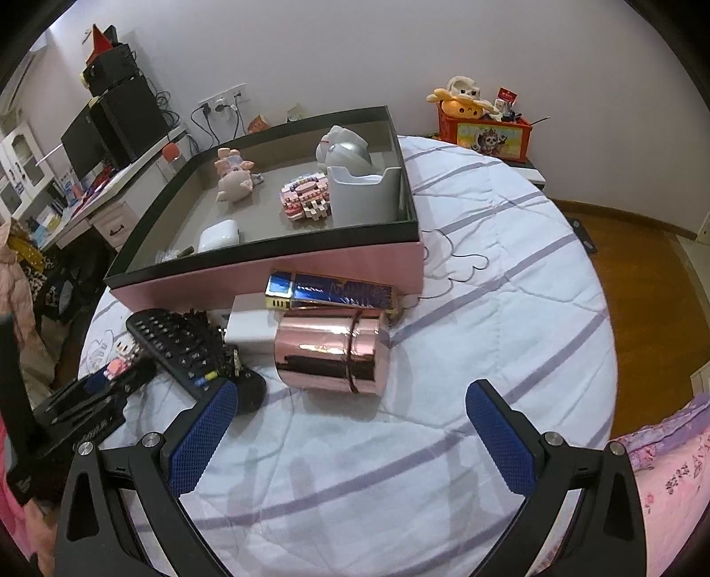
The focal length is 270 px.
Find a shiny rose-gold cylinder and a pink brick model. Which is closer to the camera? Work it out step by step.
Shiny rose-gold cylinder: pixel (331, 349), depth: about 12.5 cm
Pink brick model: pixel (304, 197), depth: about 22.3 cm
Comparison: 12.5 < 22.3
Closer: shiny rose-gold cylinder
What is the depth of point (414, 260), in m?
0.155
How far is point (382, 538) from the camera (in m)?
0.099
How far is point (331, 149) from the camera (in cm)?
22.7
